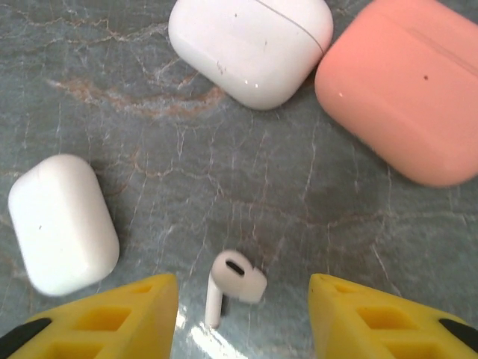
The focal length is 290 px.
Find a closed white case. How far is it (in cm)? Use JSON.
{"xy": [254, 41], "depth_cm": 10.1}
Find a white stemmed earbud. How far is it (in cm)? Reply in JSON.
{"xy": [235, 280], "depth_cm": 10.7}
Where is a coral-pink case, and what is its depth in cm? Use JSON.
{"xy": [407, 90], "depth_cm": 8.5}
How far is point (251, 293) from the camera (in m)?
0.11
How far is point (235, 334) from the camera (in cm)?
11.8
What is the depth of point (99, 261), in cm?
12.1
